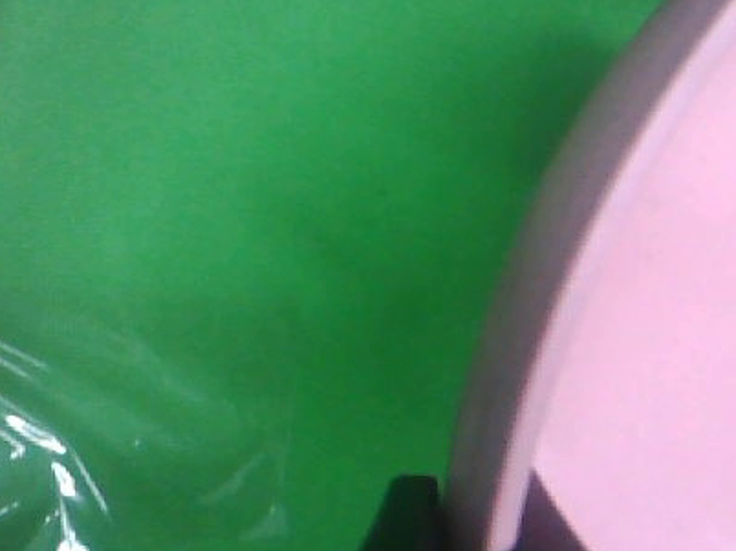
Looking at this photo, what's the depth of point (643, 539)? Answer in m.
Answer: Its depth is about 0.13 m.
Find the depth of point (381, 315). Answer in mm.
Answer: Depth: 233 mm.
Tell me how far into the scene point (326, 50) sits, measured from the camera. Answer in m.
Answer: Somewhere near 0.21 m.
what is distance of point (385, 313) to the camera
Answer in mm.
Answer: Roughly 233 mm.
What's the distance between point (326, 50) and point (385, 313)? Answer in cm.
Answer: About 7 cm.
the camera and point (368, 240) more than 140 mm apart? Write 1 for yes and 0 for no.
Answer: 1
